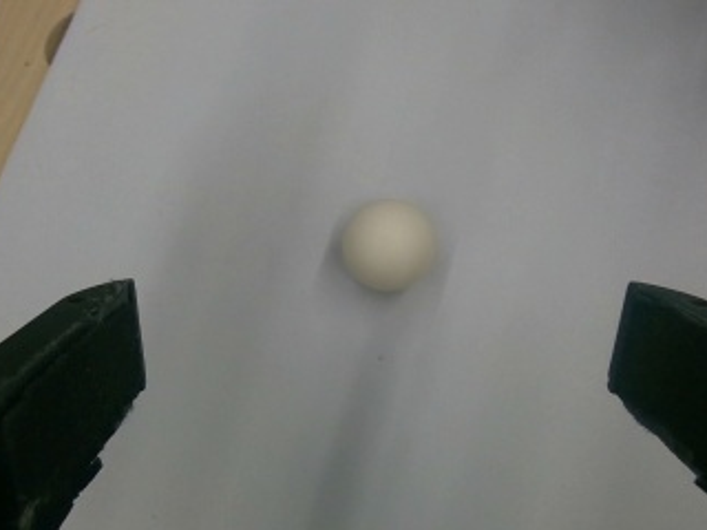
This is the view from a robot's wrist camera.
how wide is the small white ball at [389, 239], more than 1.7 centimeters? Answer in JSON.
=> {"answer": true}
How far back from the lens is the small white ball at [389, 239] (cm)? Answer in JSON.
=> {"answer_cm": 19.8}
